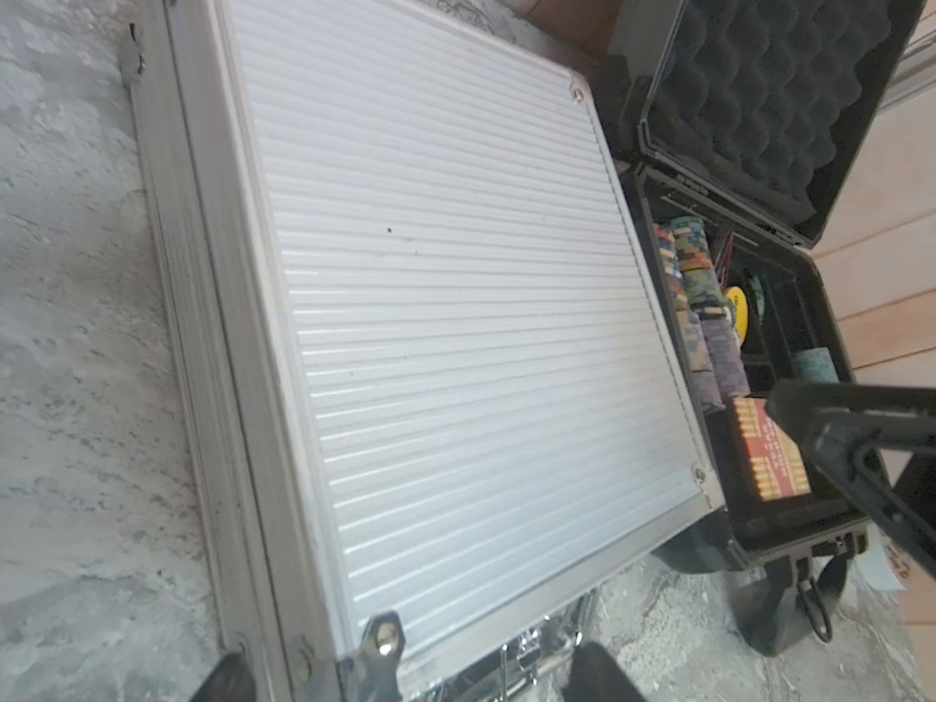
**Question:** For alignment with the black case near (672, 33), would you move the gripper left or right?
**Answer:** right

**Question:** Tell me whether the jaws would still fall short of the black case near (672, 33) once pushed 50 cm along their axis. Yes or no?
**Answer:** No

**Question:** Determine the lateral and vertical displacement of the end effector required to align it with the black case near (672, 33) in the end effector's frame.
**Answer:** Right 14.2 cm / up 8.7 cm

